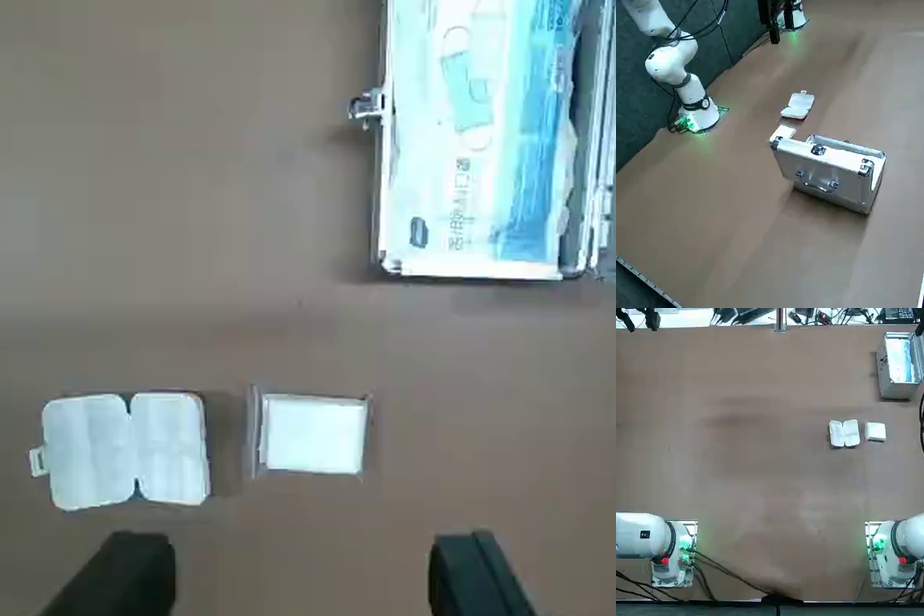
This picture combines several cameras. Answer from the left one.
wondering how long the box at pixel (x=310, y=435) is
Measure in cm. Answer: 11.9
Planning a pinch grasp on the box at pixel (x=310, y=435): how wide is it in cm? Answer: 7.5
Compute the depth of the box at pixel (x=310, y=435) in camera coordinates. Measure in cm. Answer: 57.8
